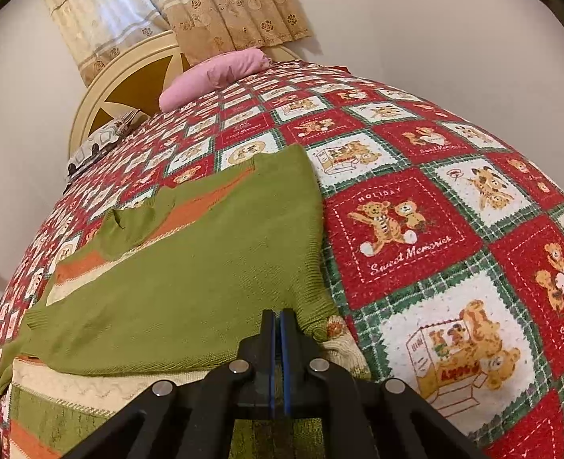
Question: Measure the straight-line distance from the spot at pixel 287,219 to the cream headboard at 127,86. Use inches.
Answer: 66.7

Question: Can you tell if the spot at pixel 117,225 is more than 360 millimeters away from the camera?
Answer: No.

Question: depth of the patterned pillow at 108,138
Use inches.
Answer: 41.1

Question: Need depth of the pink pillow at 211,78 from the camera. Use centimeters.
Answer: 90.4

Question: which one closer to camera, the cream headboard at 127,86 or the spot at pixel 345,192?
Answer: spot at pixel 345,192

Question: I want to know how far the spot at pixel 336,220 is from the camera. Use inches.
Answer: 6.3

